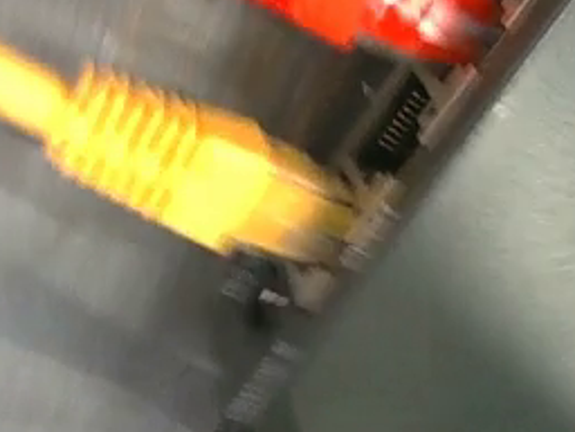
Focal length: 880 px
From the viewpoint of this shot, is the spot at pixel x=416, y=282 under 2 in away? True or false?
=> false
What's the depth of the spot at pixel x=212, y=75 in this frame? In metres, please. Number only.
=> 0.114
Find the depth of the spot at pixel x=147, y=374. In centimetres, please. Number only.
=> 13.7
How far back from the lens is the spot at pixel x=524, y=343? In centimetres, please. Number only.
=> 12.6
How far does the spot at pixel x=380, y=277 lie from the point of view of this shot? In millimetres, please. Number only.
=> 110
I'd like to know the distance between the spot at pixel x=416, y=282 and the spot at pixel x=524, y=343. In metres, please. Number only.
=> 0.024
